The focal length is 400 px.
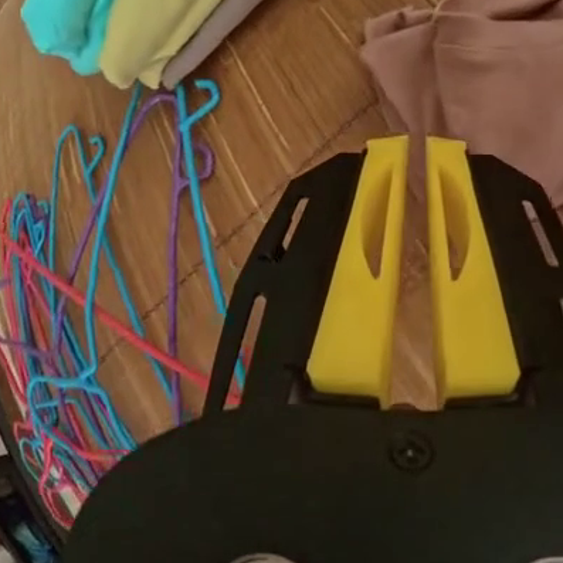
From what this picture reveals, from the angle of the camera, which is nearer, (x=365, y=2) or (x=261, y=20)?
(x=365, y=2)

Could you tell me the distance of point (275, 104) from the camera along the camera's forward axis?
0.246 metres

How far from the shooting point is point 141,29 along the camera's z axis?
0.719ft

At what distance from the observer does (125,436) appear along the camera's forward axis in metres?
0.368

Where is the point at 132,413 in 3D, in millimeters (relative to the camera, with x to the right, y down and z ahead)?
(-142, 126, 375)

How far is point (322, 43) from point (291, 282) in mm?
202

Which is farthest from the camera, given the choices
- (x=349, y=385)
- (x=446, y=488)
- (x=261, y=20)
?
(x=261, y=20)

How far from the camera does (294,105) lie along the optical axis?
238mm

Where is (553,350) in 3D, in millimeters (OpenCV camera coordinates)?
(46, 16, 62)

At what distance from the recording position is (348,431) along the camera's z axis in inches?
2.36

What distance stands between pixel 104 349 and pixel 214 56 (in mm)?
282

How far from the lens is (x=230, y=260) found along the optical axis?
0.926 ft

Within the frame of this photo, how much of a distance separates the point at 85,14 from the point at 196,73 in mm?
96

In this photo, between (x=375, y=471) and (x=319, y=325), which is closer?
(x=375, y=471)

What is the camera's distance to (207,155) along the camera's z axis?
0.281 meters

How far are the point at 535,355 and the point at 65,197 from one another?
44.6 centimetres

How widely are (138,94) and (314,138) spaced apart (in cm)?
16.4

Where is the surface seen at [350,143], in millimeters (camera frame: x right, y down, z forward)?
(38, -78, 219)

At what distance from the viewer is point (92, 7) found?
0.218 m

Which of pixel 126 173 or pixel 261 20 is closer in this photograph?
pixel 261 20

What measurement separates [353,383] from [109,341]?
1.164 ft

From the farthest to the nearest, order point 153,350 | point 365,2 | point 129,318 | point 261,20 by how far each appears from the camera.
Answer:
point 129,318 > point 153,350 > point 261,20 > point 365,2

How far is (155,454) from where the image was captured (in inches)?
2.57
